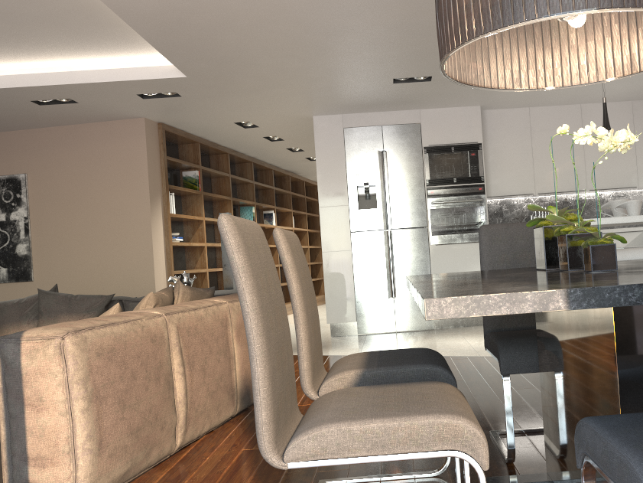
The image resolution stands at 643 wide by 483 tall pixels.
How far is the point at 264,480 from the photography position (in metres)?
2.69

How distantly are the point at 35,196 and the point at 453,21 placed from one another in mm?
6818

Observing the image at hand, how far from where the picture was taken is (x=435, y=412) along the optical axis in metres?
1.47

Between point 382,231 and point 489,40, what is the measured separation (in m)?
5.77

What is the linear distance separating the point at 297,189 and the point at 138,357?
1031cm

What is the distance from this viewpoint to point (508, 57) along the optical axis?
1984 millimetres

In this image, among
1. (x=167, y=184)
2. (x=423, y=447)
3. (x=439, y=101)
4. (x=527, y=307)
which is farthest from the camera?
(x=167, y=184)

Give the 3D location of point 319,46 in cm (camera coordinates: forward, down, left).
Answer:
(523, -150, 1)

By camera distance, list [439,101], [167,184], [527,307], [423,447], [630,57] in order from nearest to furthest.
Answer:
[527,307]
[423,447]
[630,57]
[439,101]
[167,184]

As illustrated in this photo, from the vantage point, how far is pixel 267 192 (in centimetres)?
1130

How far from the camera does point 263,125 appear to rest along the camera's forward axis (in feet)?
26.5

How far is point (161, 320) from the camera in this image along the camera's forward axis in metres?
3.14

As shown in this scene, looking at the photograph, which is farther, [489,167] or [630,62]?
[489,167]

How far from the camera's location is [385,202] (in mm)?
7636

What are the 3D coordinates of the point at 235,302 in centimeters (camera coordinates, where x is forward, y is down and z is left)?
(395, 35, 48)

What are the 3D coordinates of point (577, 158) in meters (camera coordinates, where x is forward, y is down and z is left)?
(7.61, -0.98, -3.00)

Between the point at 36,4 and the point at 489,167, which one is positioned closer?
the point at 36,4

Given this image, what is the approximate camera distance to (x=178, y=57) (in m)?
5.42

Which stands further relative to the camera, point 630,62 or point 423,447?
point 630,62

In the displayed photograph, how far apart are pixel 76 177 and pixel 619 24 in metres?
6.81

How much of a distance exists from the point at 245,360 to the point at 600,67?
258 centimetres

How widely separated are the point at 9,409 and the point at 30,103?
478 centimetres

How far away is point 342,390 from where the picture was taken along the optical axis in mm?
1841
